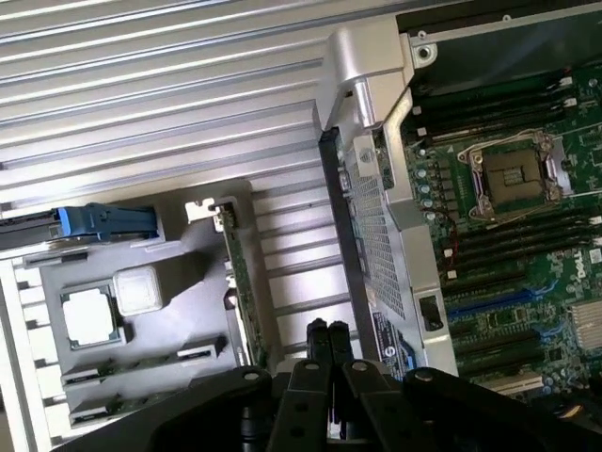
* **the spot at pixel <334, 235> range from camera:** 372 millimeters
* **the spot at pixel <371, 15> → the spot at pixel <25, 97> length:** 355 millimeters
* **depth of the spot at pixel <25, 97>:** 366 millimeters
* **estimated depth of the spot at pixel <29, 391>:** 366 millimeters
